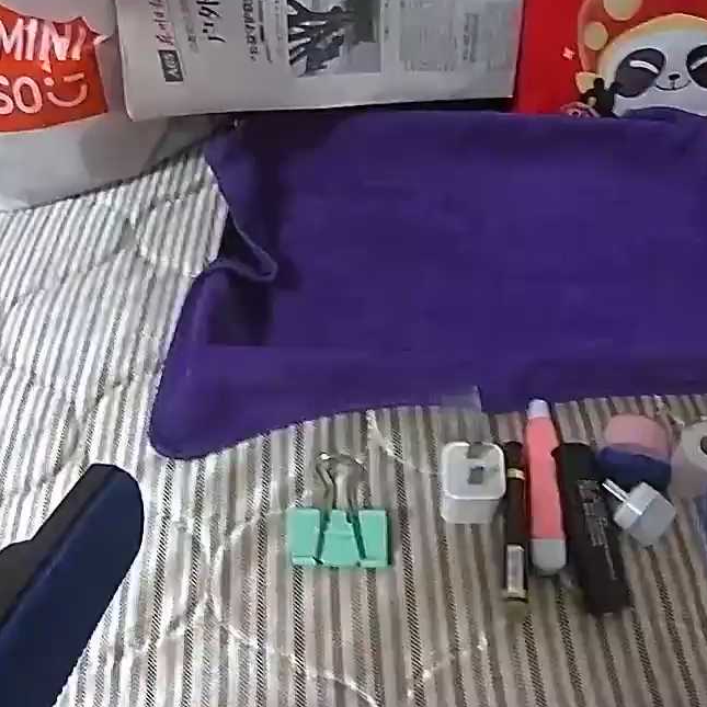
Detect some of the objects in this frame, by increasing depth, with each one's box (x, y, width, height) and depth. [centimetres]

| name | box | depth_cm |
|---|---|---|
| black marker | [557, 443, 75, 172] | 26.1 |
| green binder clip | [288, 453, 101, 116] | 26.7 |
| pink highlighter pen | [525, 399, 42, 176] | 26.7 |

